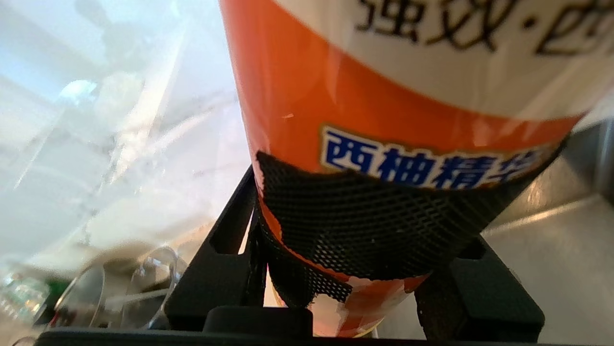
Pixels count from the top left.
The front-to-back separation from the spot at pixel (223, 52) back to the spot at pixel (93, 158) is 5.1 in.
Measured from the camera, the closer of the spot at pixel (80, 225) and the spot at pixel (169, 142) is the spot at pixel (169, 142).
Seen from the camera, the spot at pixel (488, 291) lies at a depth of 3.0 in.
